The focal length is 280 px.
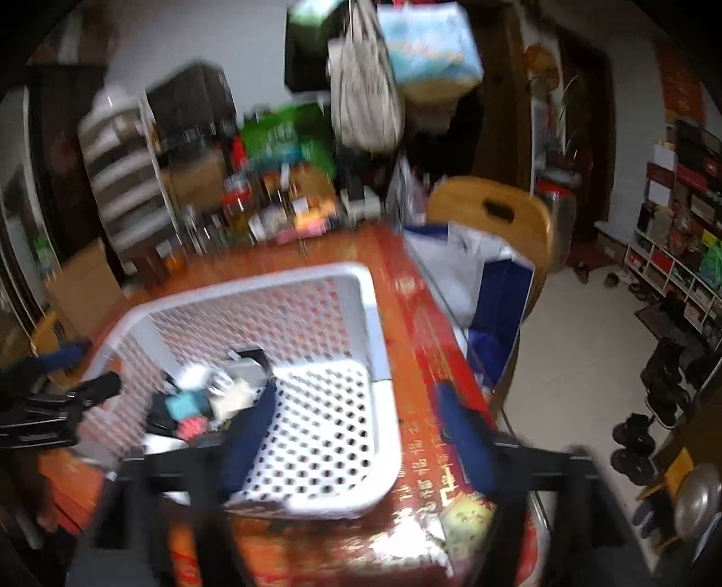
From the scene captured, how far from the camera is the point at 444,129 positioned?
77.7cm

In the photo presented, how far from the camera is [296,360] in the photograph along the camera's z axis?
319mm

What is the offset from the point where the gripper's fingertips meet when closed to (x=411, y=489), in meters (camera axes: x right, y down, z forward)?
(0.045, 0.117, 0.071)

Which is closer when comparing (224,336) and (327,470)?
(327,470)

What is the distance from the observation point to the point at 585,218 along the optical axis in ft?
5.24

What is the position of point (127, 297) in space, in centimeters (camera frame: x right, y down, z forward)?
(-70.4, -3.9, 63.0)

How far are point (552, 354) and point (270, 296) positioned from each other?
1406mm

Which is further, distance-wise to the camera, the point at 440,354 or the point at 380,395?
the point at 440,354

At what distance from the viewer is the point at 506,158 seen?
1670 millimetres

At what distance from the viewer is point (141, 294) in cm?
61.8

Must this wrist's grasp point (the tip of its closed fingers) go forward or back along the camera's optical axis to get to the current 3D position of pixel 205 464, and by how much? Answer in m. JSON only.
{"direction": "back", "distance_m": 0.065}

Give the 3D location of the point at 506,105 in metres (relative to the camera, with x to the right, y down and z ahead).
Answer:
(1.081, -1.486, 1.396)

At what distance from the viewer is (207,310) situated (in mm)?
284

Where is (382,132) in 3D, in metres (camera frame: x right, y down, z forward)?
(0.075, -0.551, 0.733)

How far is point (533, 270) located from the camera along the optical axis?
0.46 meters

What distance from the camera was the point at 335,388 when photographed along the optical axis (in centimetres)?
28.7

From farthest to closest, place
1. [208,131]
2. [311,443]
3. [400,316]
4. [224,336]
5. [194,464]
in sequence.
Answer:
[208,131] > [400,316] > [224,336] > [311,443] > [194,464]

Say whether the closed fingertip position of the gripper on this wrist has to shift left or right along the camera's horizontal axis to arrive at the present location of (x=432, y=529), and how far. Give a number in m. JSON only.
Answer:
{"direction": "right", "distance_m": 0.059}

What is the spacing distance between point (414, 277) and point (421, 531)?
0.38 m

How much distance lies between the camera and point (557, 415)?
893 mm

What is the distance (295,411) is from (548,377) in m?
1.25

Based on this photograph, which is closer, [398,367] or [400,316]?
[398,367]

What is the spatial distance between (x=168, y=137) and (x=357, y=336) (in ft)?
4.24

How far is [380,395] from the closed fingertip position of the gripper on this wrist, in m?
0.02

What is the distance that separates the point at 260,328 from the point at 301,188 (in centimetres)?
98.4

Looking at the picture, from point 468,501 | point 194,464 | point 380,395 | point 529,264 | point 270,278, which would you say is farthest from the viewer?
point 529,264
